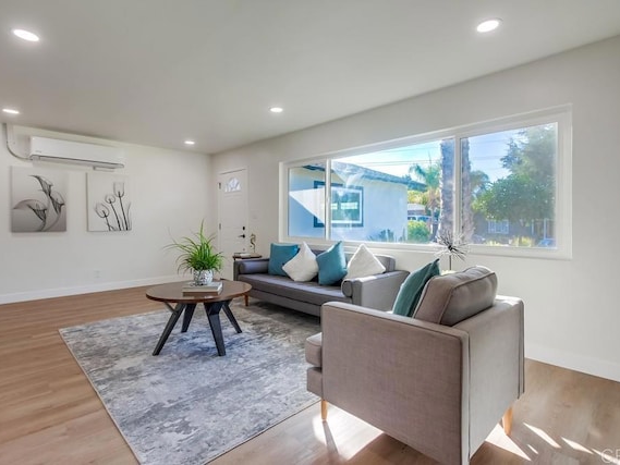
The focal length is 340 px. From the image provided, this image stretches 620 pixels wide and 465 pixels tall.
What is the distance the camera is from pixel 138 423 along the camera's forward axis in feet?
6.47

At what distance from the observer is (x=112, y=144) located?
18.7 feet

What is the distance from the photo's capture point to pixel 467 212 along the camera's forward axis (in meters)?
3.28

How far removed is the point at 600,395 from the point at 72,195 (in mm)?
6659

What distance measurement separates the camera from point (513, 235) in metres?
2.97

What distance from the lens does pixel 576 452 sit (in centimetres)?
164

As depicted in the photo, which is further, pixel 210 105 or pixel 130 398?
pixel 210 105

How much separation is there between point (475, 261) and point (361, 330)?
6.67 feet

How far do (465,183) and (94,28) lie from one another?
3.31 meters

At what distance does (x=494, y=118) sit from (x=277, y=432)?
9.96 feet

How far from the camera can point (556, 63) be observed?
104 inches

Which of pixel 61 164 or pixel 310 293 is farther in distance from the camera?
pixel 61 164

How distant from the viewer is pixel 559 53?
8.56 feet

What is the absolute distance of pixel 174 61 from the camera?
2868 mm

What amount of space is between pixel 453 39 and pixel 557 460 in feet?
8.68

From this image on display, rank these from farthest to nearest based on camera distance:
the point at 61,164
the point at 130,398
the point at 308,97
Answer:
the point at 61,164, the point at 308,97, the point at 130,398

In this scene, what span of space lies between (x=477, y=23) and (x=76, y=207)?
19.1 feet

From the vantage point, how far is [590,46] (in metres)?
2.48

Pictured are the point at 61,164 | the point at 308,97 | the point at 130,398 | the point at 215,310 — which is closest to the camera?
the point at 130,398

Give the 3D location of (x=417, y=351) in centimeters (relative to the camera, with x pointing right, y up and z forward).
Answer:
(45, -50, 140)

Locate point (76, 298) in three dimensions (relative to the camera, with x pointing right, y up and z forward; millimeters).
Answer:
(-3448, -985, 5108)

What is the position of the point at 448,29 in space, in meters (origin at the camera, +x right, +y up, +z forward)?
(0.96, 1.41, 2.31)

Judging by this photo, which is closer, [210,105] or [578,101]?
[578,101]
